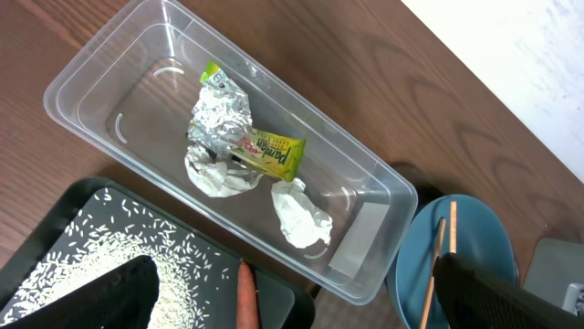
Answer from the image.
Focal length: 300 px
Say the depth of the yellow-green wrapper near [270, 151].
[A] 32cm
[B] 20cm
A
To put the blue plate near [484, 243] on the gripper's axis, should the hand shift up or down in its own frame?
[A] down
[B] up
A
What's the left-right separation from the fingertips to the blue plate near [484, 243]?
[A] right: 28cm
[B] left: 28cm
A
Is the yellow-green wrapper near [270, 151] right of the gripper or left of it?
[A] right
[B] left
B
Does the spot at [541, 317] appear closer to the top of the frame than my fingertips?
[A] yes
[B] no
B
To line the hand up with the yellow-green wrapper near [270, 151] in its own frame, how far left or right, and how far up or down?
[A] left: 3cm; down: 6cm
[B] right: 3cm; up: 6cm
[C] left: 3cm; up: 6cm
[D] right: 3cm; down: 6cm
A
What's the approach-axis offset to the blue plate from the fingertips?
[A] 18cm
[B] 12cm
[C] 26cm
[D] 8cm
C
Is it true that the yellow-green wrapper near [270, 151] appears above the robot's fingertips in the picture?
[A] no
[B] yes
B
